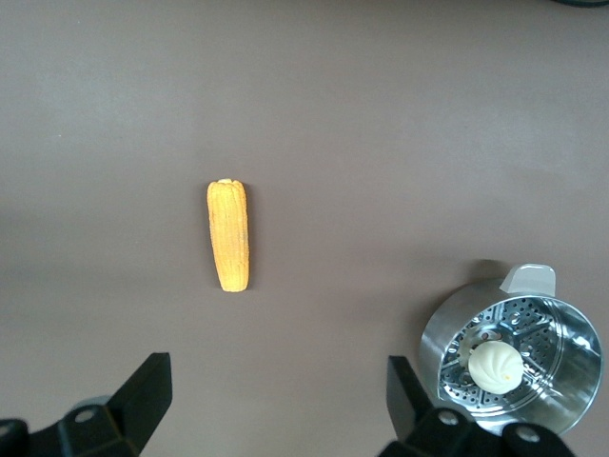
Confirm or deny: the perforated steamer bowl is wider than 50 cm.
No.
What's the overall length of the corn? [cm] Round it. Leave out the unit.
16
Can I get the width of the corn? [cm] Round it. Leave out the unit.
5
How far off is the corn from whoever took this picture? [cm] Round it. Leave out the unit.
48
